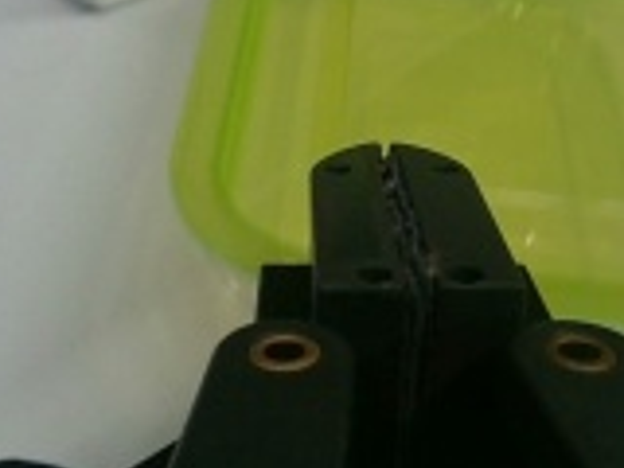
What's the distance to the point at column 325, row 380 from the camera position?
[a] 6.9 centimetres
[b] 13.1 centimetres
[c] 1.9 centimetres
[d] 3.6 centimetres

a

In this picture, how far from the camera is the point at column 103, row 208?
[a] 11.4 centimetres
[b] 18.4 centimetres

b

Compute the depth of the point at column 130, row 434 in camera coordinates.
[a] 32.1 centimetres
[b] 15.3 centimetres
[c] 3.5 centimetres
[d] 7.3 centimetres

b

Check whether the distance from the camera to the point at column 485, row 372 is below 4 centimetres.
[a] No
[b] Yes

a

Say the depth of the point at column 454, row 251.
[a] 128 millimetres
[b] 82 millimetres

b

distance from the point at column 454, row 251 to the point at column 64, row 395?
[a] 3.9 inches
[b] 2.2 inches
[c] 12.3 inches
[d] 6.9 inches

a

